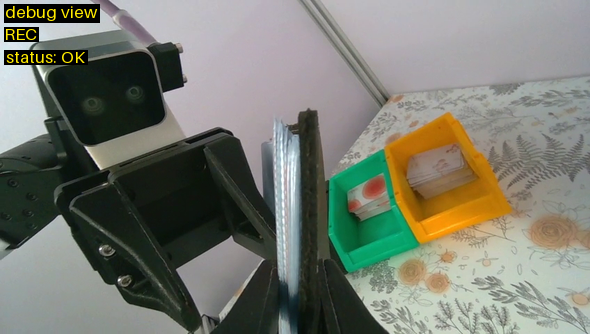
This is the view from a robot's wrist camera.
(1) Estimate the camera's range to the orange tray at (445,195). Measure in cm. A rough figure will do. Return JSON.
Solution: {"answer_cm": 47}
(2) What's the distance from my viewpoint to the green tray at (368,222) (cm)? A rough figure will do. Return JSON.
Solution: {"answer_cm": 55}
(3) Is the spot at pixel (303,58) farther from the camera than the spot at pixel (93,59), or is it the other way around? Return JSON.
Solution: {"answer": "spot at pixel (303,58)"}
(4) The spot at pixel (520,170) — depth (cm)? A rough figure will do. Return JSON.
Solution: {"answer_cm": 41}
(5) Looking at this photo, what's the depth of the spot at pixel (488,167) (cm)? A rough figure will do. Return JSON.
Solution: {"answer_cm": 37}
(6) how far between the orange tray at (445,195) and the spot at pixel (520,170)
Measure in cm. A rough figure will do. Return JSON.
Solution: {"answer_cm": 10}
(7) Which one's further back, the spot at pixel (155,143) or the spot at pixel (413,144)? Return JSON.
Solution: {"answer": "spot at pixel (413,144)"}
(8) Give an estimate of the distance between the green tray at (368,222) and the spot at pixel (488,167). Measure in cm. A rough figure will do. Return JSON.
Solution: {"answer_cm": 23}
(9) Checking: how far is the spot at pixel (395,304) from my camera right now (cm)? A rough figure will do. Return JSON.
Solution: {"answer_cm": 41}
